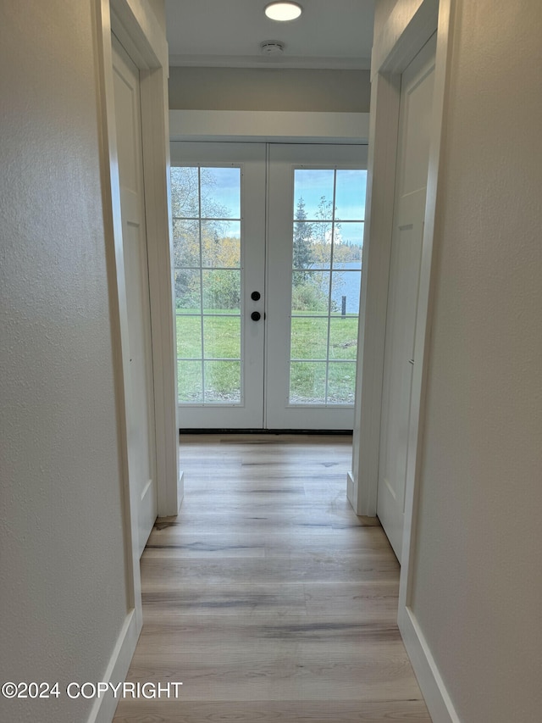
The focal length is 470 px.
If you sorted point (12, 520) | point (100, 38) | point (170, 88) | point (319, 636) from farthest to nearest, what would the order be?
point (170, 88), point (319, 636), point (100, 38), point (12, 520)

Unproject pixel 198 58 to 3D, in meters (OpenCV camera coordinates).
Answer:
(-0.41, -1.73, 2.70)

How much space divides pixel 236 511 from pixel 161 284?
1.20 m

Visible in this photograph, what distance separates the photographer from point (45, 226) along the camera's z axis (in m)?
0.95

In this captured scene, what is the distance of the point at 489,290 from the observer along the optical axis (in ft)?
3.42

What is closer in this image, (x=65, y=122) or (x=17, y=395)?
(x=17, y=395)

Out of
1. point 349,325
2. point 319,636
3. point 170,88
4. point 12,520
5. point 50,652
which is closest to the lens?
point 12,520

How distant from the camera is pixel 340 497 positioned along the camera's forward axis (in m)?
2.59

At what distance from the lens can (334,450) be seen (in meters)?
3.20

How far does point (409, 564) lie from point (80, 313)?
1275 millimetres

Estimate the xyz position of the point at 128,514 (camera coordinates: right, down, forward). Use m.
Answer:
(-0.45, 0.48, 1.48)

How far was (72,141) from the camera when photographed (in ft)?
3.51

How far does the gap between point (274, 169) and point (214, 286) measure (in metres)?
0.86

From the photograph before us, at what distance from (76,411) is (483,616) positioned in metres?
1.05

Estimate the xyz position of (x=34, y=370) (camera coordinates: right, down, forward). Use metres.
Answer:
(-0.46, 0.02, 0.91)

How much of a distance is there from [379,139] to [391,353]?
3.09 feet

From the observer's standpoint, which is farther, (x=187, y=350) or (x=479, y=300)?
(x=187, y=350)

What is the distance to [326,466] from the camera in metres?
2.96

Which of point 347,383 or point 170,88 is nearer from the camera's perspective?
point 170,88

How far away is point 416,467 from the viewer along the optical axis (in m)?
1.48

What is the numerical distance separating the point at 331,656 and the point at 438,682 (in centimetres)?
38

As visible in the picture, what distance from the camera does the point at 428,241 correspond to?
137 centimetres

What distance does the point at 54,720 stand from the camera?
100cm
